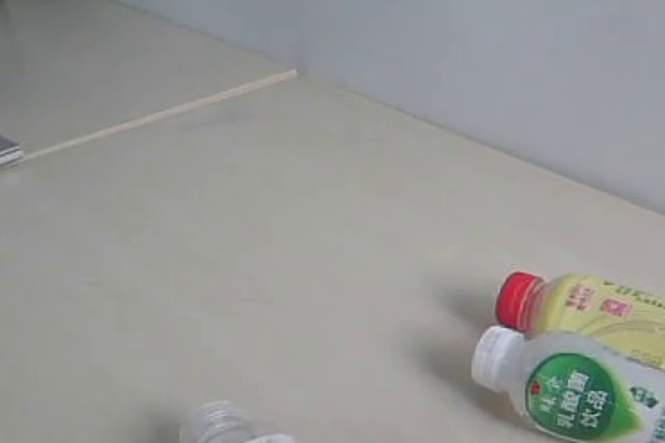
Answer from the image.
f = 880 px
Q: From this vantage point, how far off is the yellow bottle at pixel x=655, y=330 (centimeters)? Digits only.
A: 56.0
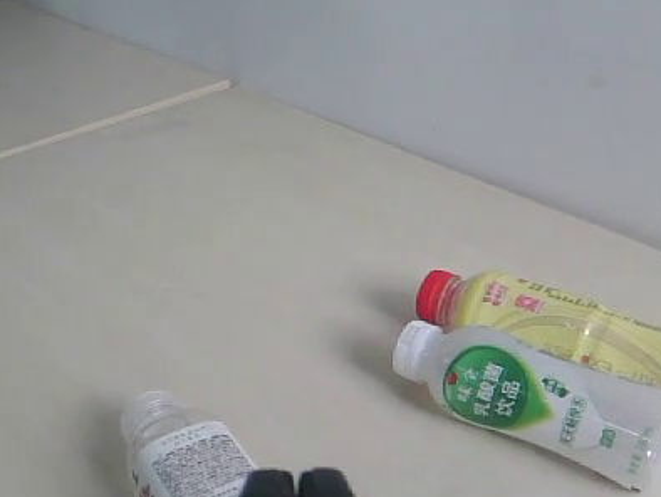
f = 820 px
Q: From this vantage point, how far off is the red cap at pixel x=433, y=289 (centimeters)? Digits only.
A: 62.4
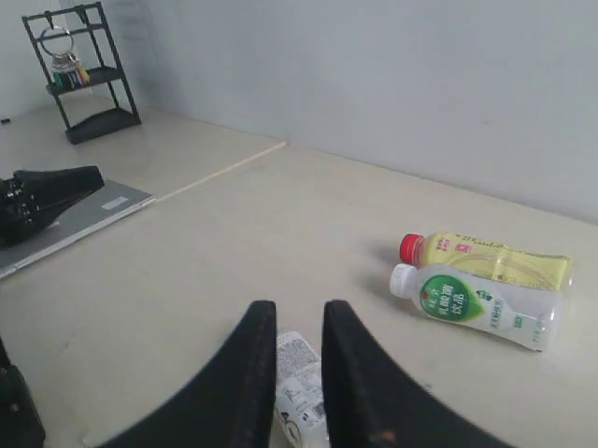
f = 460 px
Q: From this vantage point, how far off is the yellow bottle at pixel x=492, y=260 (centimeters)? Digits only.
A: 54.5
